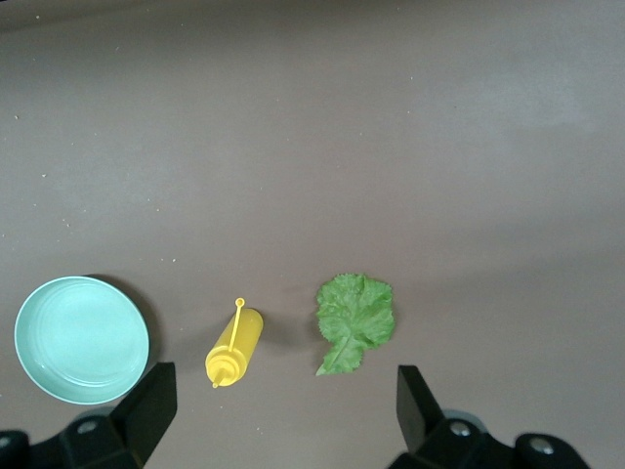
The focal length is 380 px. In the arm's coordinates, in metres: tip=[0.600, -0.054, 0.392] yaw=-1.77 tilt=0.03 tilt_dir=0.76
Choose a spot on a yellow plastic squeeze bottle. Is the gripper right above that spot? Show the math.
Yellow plastic squeeze bottle: at (229, 357)
Where the gripper would land: (312, 250)
Offset right in the image ≈ -0.091 m
Offset up in the image ≈ -0.100 m
Image right, in the arm's axes = (cos(yaw), sin(yaw)) = (cos(-1.77), sin(-1.77)) = (-0.198, -0.980)
Image up, in the arm's axes = (-sin(yaw), cos(yaw)) = (0.980, -0.198)
Move = offset right * image right + offset up * image up = -0.091 * (-0.198, -0.980) + (-0.100) * (0.980, -0.198) = (-0.080, 0.109) m
New position = tip + move = (0.600, -0.054) + (-0.080, 0.109) = (0.520, 0.055) m
Distance to move = sqrt((-0.080)^2 + 0.109^2) = 0.135 m
Lined up (within 0.02 m)? 0.135 >= 0.02, so no
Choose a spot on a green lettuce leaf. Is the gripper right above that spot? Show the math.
Green lettuce leaf: at (354, 313)
Where the gripper would land: (312, 250)
Offset right in the image ≈ 0.062 m
Offset up in the image ≈ -0.091 m
Image right, in the arm's axes = (cos(yaw), sin(yaw)) = (cos(-1.77), sin(-1.77)) = (-0.198, -0.980)
Image up, in the arm's axes = (-sin(yaw), cos(yaw)) = (0.980, -0.198)
Move = offset right * image right + offset up * image up = 0.062 * (-0.198, -0.980) + (-0.091) * (0.980, -0.198) = (-0.101, -0.043) m
New position = tip + move = (0.600, -0.054) + (-0.101, -0.043) = (0.499, -0.097) m
Distance to move = sqrt((-0.101)^2 + (-0.043)^2) = 0.110 m
Lined up (within 0.02 m)? 0.110 >= 0.02, so no
